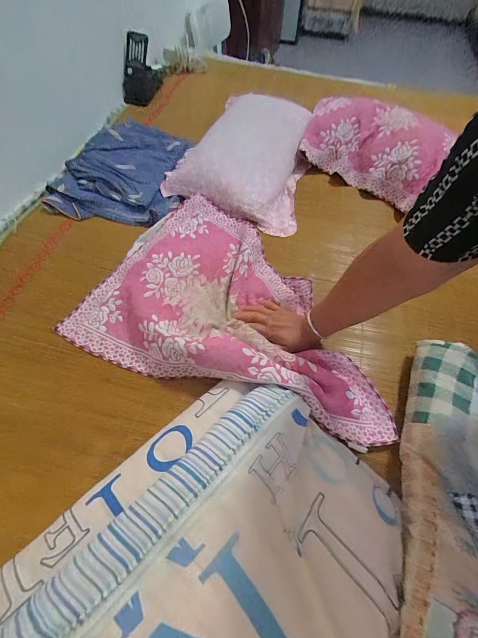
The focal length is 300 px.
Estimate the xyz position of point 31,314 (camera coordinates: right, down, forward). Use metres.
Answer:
(-0.391, -0.009, 0.563)

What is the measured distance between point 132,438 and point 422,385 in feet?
1.545

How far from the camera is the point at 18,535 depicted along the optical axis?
0.397m

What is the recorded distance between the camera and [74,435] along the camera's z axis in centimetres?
46.5

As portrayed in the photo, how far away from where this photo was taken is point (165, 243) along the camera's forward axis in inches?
26.31

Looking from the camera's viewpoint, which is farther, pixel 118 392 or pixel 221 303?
pixel 221 303

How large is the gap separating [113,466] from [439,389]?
512 millimetres

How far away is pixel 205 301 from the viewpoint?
593 millimetres

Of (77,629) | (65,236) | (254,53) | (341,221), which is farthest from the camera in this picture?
(254,53)

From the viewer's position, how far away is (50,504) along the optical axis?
0.415 m

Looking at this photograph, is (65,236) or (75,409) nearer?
(75,409)

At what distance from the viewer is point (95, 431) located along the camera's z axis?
47.1cm

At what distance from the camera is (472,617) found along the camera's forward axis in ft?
1.029

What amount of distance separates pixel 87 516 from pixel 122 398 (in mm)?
169

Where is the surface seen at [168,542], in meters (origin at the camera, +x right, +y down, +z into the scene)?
(-0.078, 0.249, 0.334)

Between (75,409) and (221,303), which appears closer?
(75,409)

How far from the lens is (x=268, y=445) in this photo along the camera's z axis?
0.403 metres

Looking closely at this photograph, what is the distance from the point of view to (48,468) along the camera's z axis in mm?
438

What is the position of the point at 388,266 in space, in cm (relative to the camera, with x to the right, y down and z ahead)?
(19.7, -6.9, 39.4)

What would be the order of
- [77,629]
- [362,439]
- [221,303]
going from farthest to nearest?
[221,303], [362,439], [77,629]

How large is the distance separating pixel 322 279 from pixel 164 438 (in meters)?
0.453

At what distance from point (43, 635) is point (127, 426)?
9.22 inches

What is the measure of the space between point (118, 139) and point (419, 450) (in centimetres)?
97.0
